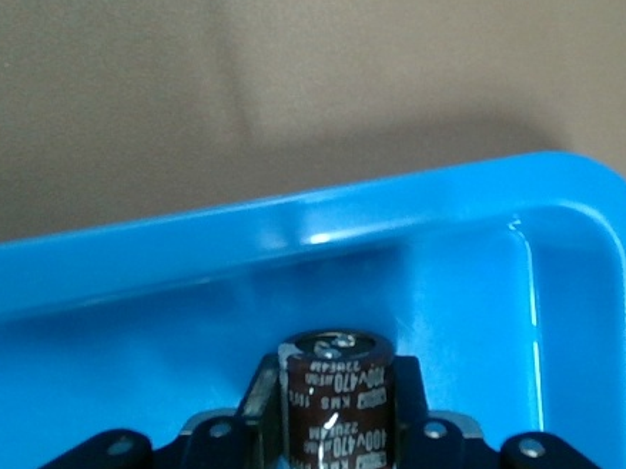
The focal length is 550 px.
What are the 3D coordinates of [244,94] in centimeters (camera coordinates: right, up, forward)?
(-1.8, 3.7, 14.7)

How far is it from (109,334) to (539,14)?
0.15m

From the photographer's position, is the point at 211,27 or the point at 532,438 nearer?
the point at 532,438

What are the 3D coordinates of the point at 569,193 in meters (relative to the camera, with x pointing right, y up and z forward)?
(0.065, 0.010, 0.133)

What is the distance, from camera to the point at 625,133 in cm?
16.7

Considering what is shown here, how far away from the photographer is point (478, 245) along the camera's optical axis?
0.17 meters

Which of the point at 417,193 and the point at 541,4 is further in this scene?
the point at 541,4

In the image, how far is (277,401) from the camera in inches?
5.74

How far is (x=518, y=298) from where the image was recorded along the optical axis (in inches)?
6.72

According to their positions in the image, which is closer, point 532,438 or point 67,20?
point 532,438

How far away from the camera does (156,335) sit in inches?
6.12

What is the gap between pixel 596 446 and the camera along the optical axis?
0.17 m

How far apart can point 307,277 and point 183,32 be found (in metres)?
0.07

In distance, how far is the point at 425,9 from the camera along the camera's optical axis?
149mm

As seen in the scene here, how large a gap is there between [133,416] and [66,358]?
0.078 ft

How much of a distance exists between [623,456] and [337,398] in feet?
0.31

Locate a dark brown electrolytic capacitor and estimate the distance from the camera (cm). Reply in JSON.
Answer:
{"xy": [337, 415], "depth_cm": 13.2}

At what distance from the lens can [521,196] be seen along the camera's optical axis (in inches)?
5.14
